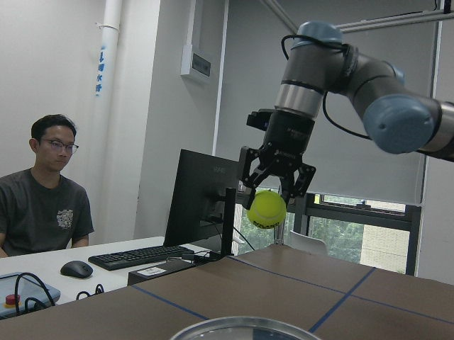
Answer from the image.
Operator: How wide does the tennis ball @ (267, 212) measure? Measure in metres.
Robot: 0.059 metres
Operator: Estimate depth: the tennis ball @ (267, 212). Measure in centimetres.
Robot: 55.3 centimetres
